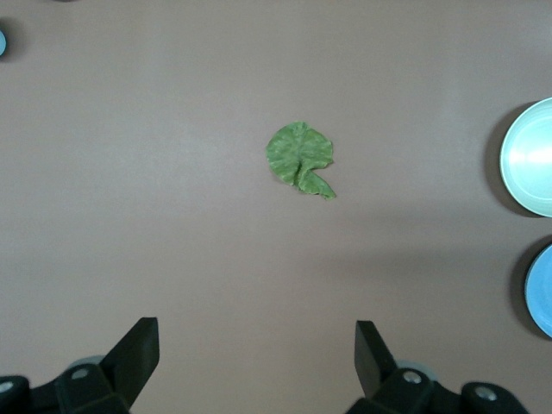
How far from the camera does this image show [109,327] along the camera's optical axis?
0.621 meters

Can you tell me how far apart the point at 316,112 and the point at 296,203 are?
0.161 metres

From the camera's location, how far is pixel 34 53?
58.9 centimetres

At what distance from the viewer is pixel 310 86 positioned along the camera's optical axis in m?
0.575

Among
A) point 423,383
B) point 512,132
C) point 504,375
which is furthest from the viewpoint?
point 504,375

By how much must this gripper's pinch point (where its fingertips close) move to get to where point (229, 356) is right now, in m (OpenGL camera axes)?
(-0.080, -0.208, -0.451)

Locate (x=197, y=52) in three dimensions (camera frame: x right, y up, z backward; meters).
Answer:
(-0.142, 0.276, -0.578)

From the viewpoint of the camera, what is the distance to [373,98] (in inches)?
22.53

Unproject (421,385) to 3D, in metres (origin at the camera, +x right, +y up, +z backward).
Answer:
(0.043, -0.053, -0.101)

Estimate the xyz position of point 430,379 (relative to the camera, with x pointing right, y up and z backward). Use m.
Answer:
(0.049, -0.054, -0.106)

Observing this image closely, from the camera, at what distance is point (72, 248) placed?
0.613 meters

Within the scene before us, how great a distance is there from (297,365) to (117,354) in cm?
55.1

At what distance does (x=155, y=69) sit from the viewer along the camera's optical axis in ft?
1.913

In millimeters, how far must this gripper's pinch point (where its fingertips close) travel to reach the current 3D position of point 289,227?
432

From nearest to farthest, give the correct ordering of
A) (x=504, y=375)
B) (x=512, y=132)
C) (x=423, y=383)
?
1. (x=423, y=383)
2. (x=512, y=132)
3. (x=504, y=375)

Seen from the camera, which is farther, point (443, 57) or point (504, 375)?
point (504, 375)

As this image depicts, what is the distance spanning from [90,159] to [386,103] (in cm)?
53.5

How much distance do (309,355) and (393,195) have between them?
1.074 feet

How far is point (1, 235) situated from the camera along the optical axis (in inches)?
24.24

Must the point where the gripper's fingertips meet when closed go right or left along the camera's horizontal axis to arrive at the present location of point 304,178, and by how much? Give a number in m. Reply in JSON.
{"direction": "right", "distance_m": 0.056}

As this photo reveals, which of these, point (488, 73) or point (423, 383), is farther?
point (488, 73)

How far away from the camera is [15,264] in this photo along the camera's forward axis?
0.619 meters

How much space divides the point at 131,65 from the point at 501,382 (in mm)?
872

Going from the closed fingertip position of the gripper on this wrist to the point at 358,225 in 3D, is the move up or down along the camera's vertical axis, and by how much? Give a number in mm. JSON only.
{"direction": "up", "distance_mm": 36}

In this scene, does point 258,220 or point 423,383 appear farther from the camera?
point 258,220

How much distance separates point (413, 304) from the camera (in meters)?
0.596

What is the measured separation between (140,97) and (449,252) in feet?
2.008
